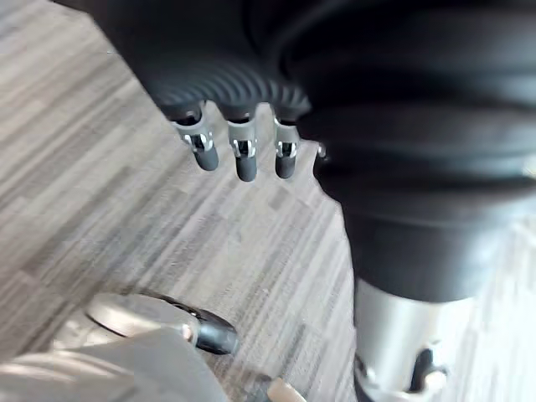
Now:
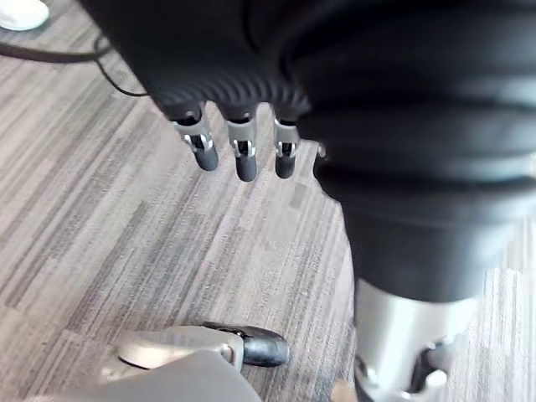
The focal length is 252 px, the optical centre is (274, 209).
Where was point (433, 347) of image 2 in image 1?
on the gripper
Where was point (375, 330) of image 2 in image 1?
on the gripper
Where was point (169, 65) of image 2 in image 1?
on the gripper
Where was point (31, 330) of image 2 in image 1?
out of view
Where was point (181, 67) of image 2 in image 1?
on the gripper
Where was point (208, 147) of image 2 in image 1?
on the gripper
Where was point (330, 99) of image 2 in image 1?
on the gripper
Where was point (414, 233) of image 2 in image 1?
on the gripper
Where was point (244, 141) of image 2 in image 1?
on the gripper
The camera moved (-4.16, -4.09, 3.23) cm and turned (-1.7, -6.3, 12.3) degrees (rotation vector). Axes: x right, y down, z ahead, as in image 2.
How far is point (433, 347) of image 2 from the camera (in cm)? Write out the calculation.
In image 1: it moves with the camera, so can't triangulate
Estimated depth ≈ 7.0 cm
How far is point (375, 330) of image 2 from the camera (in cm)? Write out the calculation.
In image 1: it moves with the camera, so can't triangulate
Estimated depth ≈ 7.6 cm
